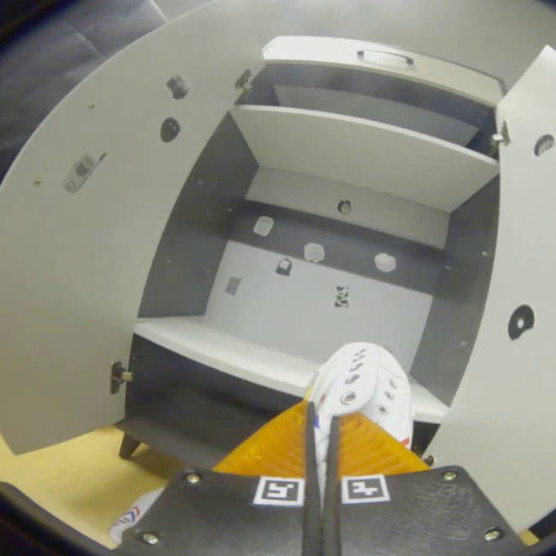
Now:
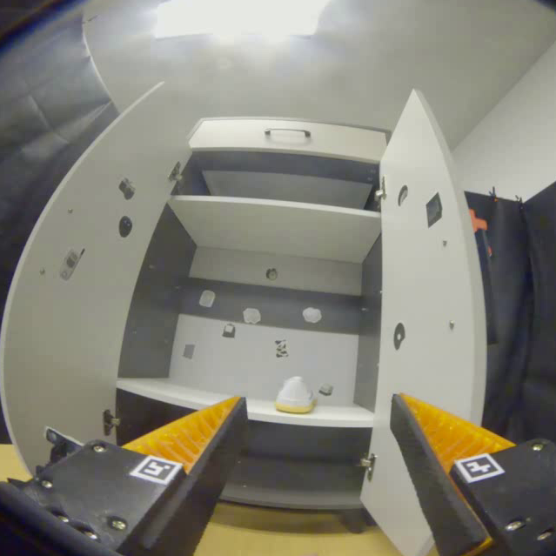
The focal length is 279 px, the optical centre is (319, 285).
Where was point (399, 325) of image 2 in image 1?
[524, 309]
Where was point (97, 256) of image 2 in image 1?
[124, 162]
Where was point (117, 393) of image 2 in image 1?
[134, 340]
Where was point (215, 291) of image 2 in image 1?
[274, 218]
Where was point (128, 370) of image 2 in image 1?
[153, 307]
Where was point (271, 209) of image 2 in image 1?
[363, 129]
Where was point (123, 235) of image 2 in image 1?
[165, 139]
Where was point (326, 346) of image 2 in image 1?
[394, 303]
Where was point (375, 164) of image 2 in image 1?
[490, 106]
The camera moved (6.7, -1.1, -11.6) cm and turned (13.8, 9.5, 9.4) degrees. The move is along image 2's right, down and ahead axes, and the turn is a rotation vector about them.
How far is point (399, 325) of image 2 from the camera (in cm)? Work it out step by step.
Match in image 1: (524, 309)
Lens distortion: too large to triangulate
Depth by eye ≈ 37.8 cm
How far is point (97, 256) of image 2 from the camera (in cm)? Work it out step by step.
Match in image 1: (124, 162)
Lens distortion: too large to triangulate
Depth by eye ≈ 32.9 cm
